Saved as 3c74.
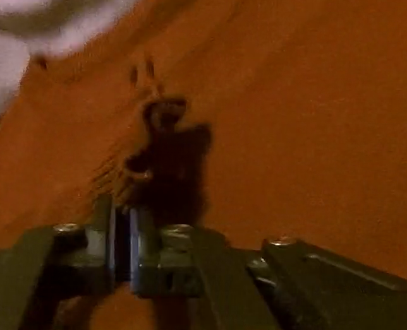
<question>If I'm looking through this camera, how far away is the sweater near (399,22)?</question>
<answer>15.3 centimetres</answer>
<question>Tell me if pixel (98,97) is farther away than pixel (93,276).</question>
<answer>Yes</answer>
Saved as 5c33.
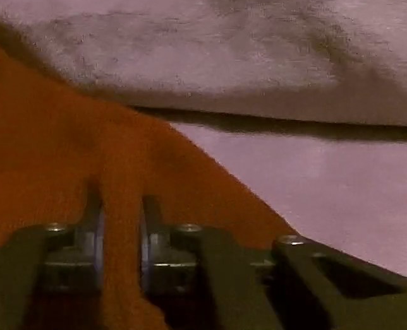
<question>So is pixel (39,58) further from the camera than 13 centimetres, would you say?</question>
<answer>Yes</answer>
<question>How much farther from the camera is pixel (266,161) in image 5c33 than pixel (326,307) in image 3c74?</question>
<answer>15.6 centimetres</answer>
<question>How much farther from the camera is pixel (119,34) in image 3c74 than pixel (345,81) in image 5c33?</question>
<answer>4.7 centimetres</answer>
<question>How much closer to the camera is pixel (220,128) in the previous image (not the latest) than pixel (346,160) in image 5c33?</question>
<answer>4.4 centimetres</answer>
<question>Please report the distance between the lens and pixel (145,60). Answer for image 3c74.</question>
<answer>22.5 centimetres</answer>
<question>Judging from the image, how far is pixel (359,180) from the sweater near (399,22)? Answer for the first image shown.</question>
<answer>5.9 centimetres</answer>
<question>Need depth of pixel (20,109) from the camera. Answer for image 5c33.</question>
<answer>20.3 centimetres</answer>
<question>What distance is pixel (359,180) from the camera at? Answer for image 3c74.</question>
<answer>14.2 centimetres</answer>
